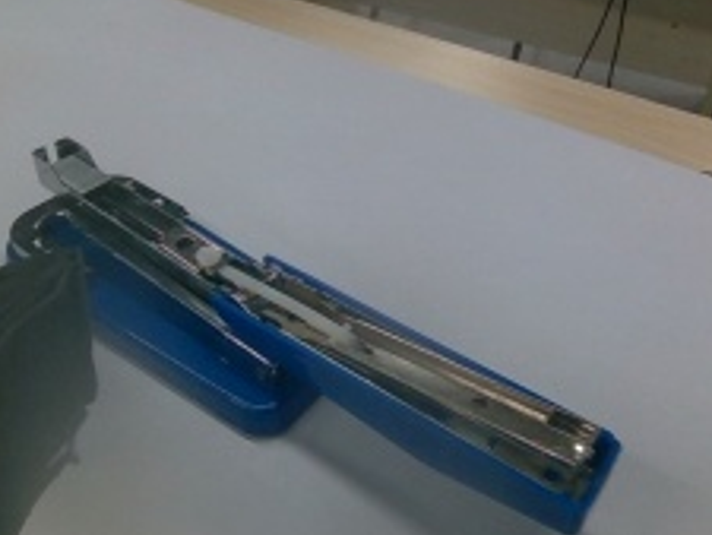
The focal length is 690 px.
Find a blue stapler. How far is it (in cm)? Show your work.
Position in the image: (245, 330)
Opposite edges: (256, 436), (334, 291)
Apparent size = √((334 - 256)² + (436 - 291)²) = 165 px
True size ≈ 4.7 cm
Depth = focal length × true size / apparent size = 690 × 4.7 / 165 = 19.7 cm
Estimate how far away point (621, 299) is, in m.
0.247
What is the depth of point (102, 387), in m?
0.211
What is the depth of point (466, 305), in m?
0.244
